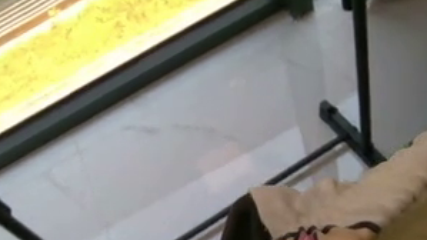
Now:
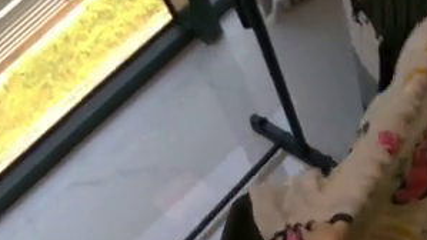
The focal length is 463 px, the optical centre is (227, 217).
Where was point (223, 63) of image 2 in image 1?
[305, 41]
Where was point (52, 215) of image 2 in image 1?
[100, 151]
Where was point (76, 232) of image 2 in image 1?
[119, 174]
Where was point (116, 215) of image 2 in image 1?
[162, 167]
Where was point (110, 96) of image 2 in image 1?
[184, 48]
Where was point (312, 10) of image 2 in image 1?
[412, 7]
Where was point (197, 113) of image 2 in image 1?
[266, 86]
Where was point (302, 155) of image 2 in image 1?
[363, 153]
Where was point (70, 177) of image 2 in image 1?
[126, 120]
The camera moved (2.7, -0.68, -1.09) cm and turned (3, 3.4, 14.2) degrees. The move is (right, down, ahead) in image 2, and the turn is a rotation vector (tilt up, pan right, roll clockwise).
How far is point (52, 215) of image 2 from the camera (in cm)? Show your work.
In image 1: (100, 151)
Lens distortion: small
With the camera's turn undone = (100, 151) rotated by (-3, -3.4, -14.2) degrees = (61, 211)
Disparity in x = 61 - 52 = 9 px, too small to triangulate
Depth by eye ≈ 111.1 cm
